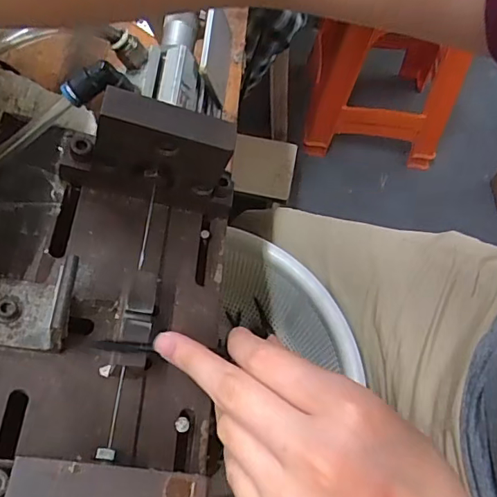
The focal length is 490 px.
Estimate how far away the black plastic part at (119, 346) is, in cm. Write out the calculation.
Endpoints: (92, 344), (153, 348)
Physical size ≈ 2.9 cm
Size in pixels = sqrt((153 - 92)^2 + (348 - 344)^2) = 61 px
Distance from the camera = focal length * physical size / size in pixels = 490 * 2.9 / 61 = 23.3 cm
